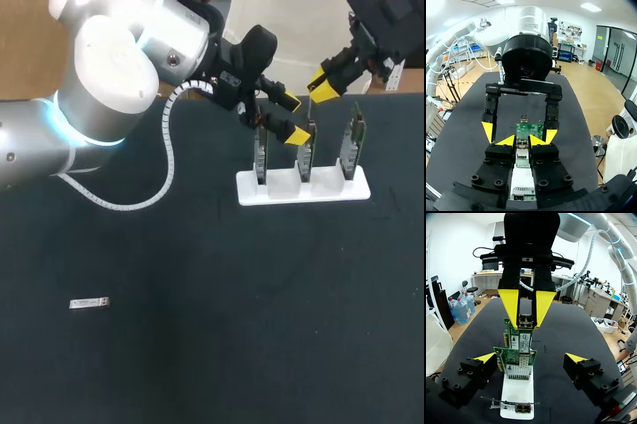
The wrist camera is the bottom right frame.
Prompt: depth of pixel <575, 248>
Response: 204 centimetres

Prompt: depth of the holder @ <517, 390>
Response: 18 centimetres

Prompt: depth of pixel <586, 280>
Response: 167 centimetres

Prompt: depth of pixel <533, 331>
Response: 39 centimetres

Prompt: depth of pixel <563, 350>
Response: 31 centimetres

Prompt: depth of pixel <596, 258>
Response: 201 centimetres

